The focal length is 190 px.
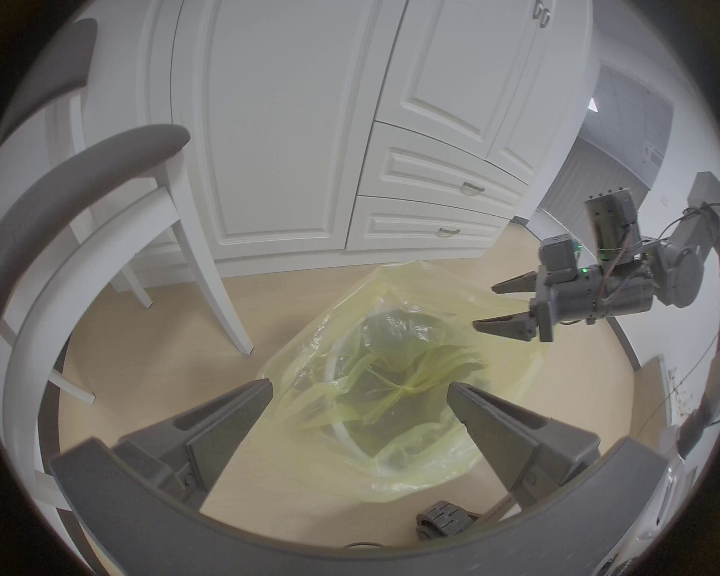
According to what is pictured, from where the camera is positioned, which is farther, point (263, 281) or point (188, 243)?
point (263, 281)

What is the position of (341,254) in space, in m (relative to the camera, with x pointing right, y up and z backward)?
(-0.057, 0.111, -0.622)

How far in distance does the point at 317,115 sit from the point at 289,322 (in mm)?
478

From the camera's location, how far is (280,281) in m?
0.569

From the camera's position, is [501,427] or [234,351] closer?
[501,427]

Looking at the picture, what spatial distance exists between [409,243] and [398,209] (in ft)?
0.539

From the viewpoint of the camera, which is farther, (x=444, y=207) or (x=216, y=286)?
(x=444, y=207)

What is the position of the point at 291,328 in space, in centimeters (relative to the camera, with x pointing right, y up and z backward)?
(-17.5, -10.2, -47.7)

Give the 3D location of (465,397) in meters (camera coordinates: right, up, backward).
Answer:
(0.047, -0.049, -0.073)

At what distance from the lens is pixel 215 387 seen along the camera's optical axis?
0.334 metres

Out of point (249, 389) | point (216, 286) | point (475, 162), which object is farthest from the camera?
point (475, 162)

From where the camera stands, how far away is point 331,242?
0.560 meters

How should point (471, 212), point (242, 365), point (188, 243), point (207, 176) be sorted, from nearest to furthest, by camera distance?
point (188, 243) → point (207, 176) → point (242, 365) → point (471, 212)

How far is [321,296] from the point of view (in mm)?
567

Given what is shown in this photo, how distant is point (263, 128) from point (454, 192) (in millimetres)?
557

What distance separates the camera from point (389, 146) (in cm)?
38.7

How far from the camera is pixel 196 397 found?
30.6 centimetres

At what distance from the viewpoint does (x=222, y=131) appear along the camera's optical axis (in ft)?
0.826

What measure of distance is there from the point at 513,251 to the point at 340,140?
146.2 centimetres

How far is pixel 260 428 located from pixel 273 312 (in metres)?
0.285

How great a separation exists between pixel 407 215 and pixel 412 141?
0.223 metres

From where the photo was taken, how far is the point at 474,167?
490mm

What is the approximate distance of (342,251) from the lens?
611mm
